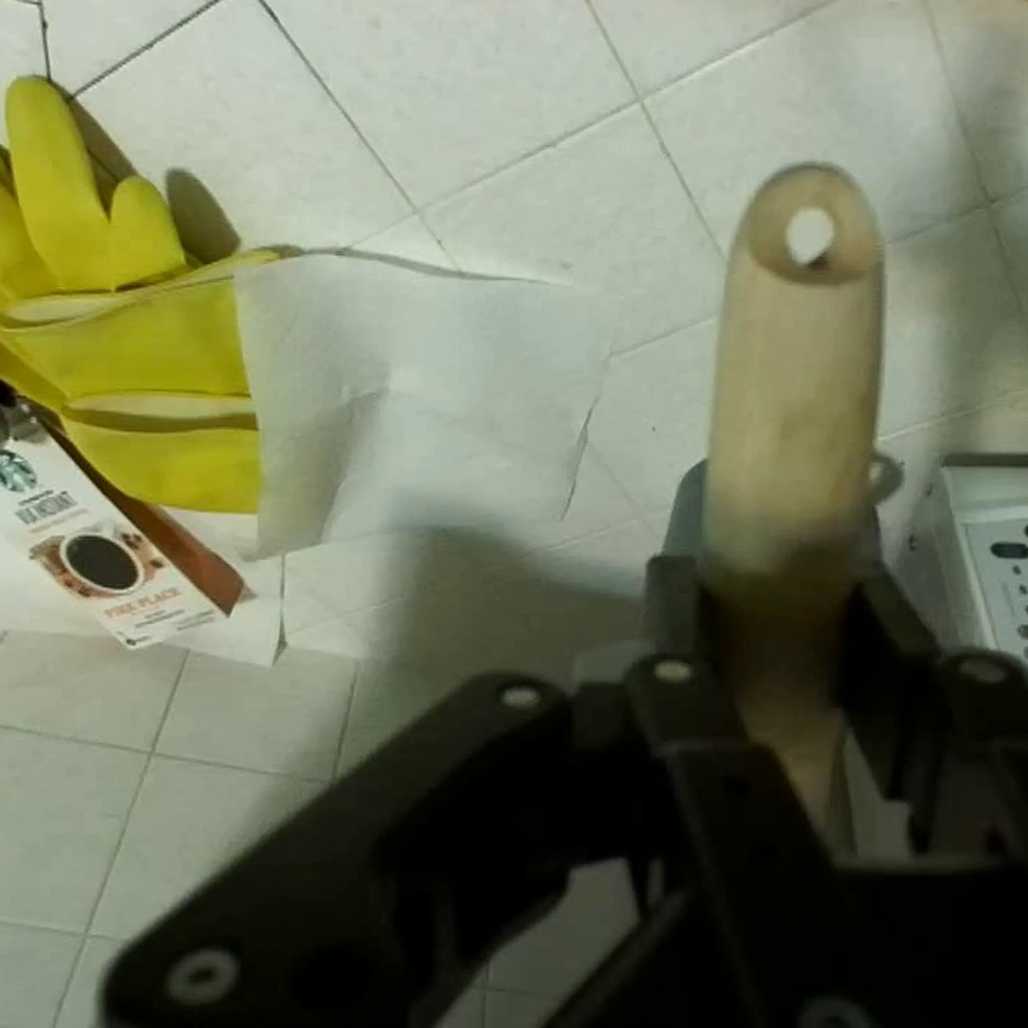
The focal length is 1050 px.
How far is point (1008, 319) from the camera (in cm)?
48.4
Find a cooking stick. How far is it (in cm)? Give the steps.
Pixel: (788, 509)
Endpoints: (707, 482), (869, 496)
Apparent size = sqrt((869 - 707)^2 + (496 - 482)^2) = 163 px
Real size: about 2.4 cm
Depth = focal length * real size / apparent size = 1050 * 2.4 / 163 = 15.5 cm
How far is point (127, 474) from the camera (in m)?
0.54
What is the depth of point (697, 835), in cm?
9.0
